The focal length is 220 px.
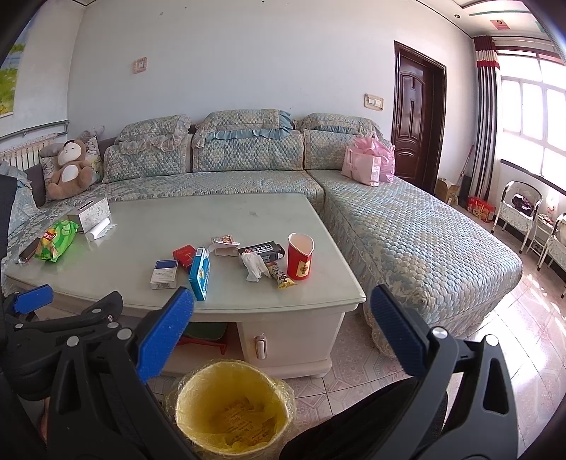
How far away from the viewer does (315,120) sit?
180.8 centimetres

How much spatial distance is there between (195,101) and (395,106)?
228.0 cm

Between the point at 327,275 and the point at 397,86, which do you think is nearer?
the point at 327,275

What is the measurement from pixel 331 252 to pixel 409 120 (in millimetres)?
2789

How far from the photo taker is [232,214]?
795mm

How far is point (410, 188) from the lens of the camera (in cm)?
151.7

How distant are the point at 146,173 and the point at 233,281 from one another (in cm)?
161.9

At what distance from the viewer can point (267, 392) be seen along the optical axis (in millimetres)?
413

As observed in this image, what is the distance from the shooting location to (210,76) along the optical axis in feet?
5.354

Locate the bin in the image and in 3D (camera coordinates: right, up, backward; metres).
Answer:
(230, 406), at (-0.176, -0.592, -0.519)

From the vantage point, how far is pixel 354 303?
433 mm

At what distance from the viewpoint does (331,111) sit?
1.960 metres

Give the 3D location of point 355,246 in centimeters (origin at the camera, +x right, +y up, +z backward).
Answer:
(31.2, -8.6, -91.1)

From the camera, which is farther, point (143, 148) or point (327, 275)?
point (143, 148)

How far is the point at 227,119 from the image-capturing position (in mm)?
1664

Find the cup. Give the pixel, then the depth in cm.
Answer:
(300, 256), 44.0 cm

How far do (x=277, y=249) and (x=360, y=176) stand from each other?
1.165 meters

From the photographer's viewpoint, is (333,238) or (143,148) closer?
(333,238)

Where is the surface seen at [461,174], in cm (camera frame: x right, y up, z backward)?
(283.0, 83.1, -253.8)
